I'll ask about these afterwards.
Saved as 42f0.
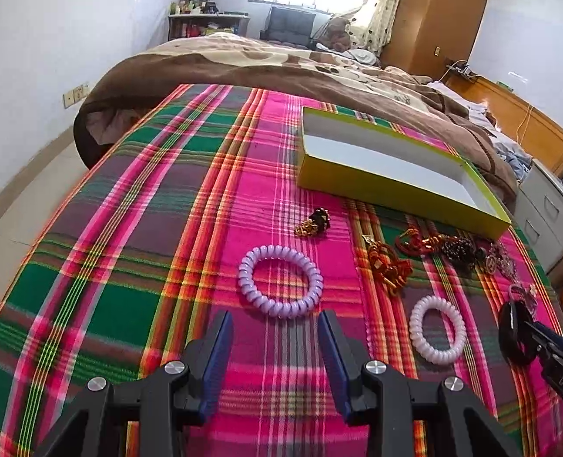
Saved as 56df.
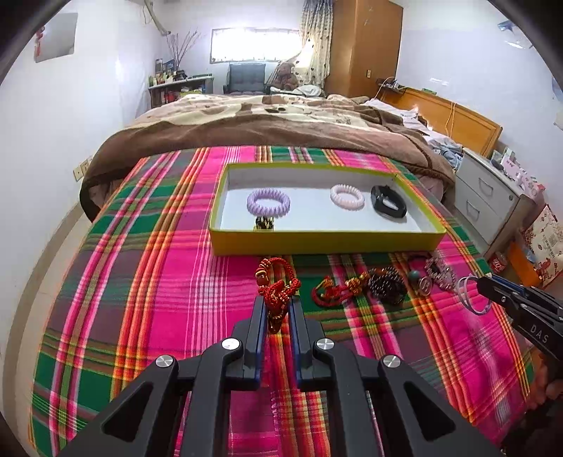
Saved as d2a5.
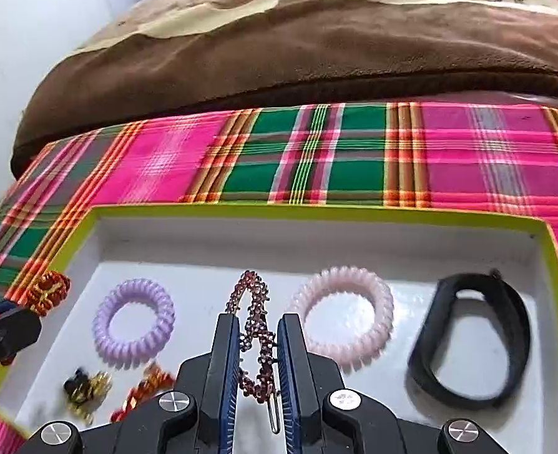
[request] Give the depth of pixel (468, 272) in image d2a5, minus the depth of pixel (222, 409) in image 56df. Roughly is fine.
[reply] 12 centimetres
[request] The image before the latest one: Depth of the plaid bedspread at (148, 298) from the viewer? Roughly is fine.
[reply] 16 centimetres
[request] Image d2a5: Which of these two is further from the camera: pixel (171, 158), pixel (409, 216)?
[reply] pixel (171, 158)
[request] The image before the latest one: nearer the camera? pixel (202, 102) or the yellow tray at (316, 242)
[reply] the yellow tray at (316, 242)
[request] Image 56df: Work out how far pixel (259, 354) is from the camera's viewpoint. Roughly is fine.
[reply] 7 centimetres
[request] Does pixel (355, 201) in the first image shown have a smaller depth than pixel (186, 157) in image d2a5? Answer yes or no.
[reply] yes
